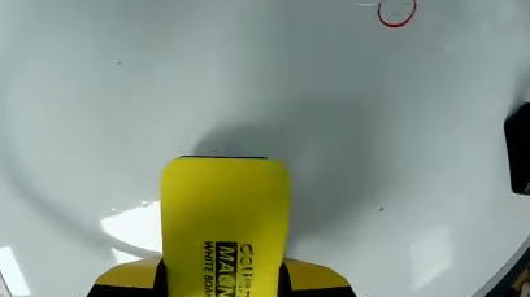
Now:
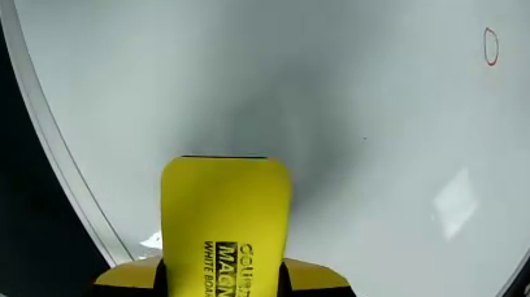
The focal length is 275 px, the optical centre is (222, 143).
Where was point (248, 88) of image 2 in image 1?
[47, 16]
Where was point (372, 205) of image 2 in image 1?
[113, 137]
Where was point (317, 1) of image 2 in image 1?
out of view
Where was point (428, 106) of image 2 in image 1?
[223, 44]
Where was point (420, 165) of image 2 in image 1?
[191, 110]
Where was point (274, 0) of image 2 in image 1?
out of view
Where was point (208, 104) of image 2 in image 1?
[22, 27]
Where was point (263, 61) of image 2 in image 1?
out of view
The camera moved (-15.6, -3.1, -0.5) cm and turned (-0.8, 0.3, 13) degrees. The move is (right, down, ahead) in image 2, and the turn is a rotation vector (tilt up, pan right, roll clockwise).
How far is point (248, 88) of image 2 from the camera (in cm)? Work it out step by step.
Match in image 1: (47, 16)
Lens distortion: too large to triangulate
Depth by eye ~ 15.2 cm
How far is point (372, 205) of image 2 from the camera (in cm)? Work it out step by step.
Match in image 1: (113, 137)
Lens distortion: too large to triangulate
Depth by eye ~ 15.1 cm
